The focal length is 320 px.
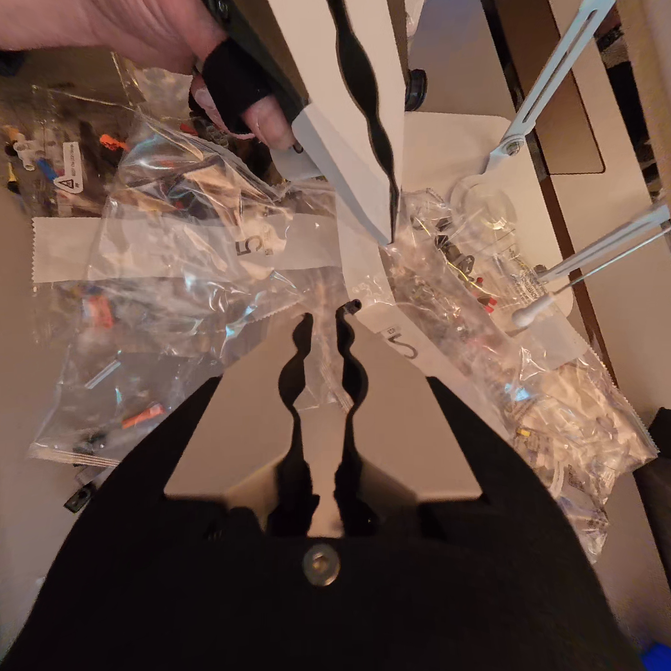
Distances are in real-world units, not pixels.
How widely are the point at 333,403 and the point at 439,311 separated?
0.11 m

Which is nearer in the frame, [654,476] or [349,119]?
[349,119]

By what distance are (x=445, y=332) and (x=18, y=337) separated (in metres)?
0.29

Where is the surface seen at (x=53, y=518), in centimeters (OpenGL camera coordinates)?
(-16.5, -10.7, -17.3)

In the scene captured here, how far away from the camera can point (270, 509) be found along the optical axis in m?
0.07

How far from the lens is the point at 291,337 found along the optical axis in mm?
113

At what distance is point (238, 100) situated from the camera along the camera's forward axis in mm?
130

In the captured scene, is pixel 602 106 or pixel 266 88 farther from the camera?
pixel 602 106

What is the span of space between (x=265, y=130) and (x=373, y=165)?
4.9 cm

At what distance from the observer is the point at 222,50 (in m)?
0.12

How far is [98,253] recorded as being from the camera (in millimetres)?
181

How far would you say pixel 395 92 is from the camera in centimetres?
14.0

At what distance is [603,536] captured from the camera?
0.25 meters

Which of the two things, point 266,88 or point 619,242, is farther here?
point 619,242

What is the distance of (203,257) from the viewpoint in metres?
0.21

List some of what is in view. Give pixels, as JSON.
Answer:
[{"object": "small black pin", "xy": [353, 307]}]

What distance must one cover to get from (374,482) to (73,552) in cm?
5.6

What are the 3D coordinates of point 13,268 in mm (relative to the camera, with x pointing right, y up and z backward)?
(-203, 41, -193)
